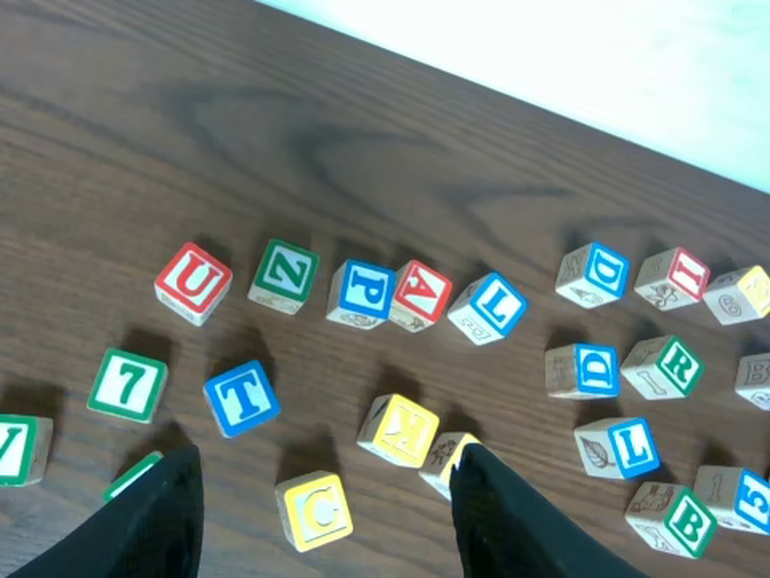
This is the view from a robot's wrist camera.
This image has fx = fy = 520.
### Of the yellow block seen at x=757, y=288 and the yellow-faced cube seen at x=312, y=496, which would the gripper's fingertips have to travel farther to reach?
The yellow block

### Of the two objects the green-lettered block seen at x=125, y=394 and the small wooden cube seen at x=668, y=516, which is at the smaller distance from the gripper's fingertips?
The green-lettered block

